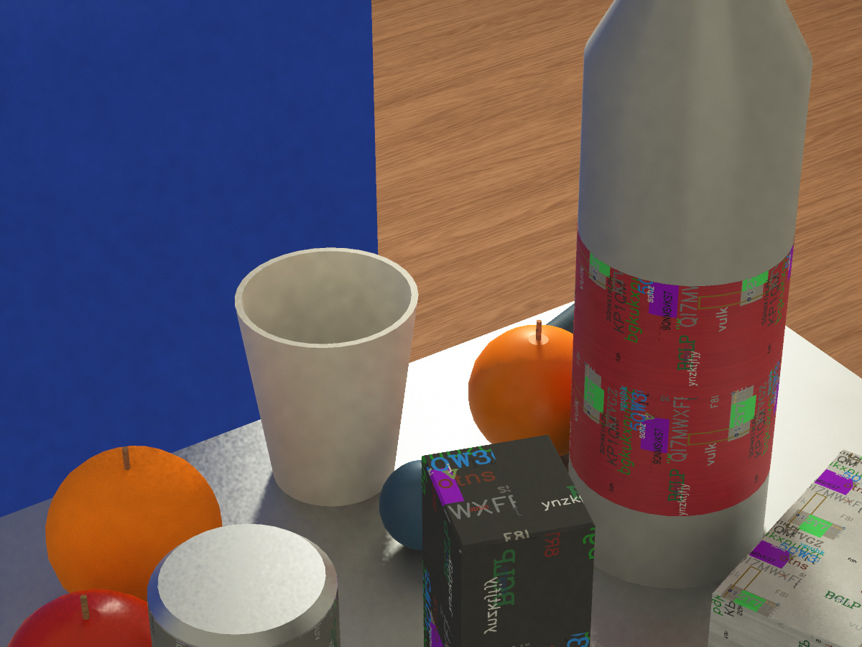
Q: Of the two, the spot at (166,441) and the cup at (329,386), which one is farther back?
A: The spot at (166,441).
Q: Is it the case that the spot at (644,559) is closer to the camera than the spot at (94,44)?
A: Yes.
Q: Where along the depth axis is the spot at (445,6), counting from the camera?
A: 3.45 m.
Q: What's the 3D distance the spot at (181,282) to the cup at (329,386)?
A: 0.50 m.
